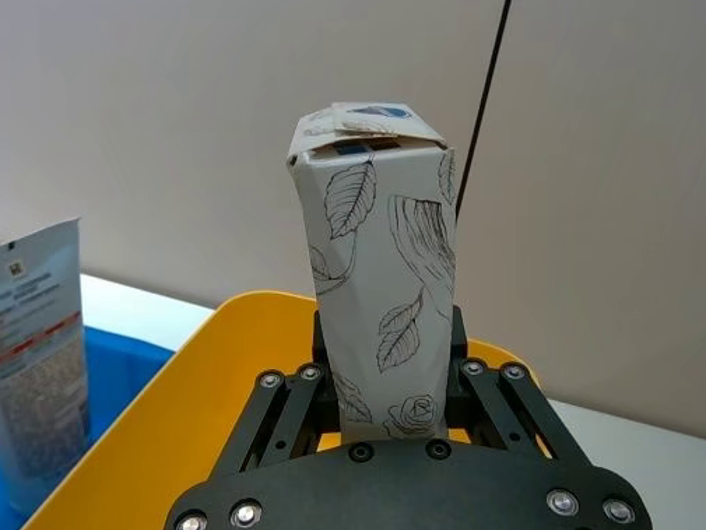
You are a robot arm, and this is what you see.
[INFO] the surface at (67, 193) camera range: 50.9 centimetres.
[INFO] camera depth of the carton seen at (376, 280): 11.8 centimetres.
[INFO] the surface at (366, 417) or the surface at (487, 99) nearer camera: The surface at (366, 417).
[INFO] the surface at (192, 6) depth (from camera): 40.8 centimetres.
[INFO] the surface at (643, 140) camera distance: 38.4 centimetres.
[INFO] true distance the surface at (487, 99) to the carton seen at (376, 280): 31.7 centimetres.
